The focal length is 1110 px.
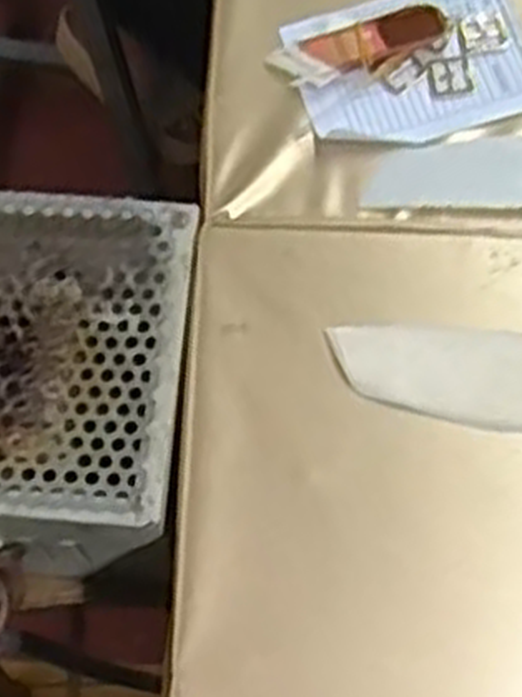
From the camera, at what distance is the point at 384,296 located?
64.4 cm

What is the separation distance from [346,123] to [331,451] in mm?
210

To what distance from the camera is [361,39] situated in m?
0.710

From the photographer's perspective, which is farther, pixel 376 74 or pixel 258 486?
pixel 376 74

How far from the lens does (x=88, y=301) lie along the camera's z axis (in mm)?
659

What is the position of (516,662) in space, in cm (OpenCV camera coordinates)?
(13.5, 16.5, 56.5)

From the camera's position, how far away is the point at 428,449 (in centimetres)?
61.2

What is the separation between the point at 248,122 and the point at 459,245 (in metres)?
0.152

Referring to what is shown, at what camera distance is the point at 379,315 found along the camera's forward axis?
0.640 meters

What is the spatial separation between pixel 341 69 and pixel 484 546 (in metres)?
0.307

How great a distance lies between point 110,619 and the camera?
1.188 metres

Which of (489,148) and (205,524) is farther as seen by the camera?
(489,148)

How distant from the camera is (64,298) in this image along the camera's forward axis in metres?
0.664

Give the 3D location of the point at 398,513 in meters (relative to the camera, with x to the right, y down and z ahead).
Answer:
(0.075, 0.090, 0.599)

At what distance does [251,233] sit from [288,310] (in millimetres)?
56

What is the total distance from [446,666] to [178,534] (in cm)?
16.0

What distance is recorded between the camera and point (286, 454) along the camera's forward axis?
2.007 ft

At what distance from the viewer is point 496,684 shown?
56.1 cm

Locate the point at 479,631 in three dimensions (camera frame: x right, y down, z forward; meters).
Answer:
(0.117, 0.150, 0.573)

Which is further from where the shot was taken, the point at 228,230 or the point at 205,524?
the point at 228,230

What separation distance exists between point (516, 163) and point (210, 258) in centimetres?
19.4
